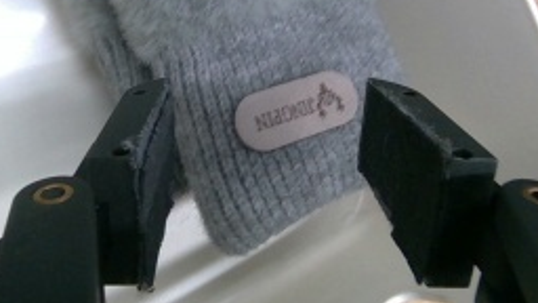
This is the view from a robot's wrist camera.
How far do you reckon the ribbed cuff at (x=278, y=150) is from the small oval label at (x=297, y=114) in centimetres? Answer: Best guess: 1.2cm.
Grasp planning: width of the small oval label in centimetres? Answer: My estimate is 1.8cm.
Measure the small oval label for me, longest side. Measure in centimetres. Answer: Roughly 4.1cm at its longest.
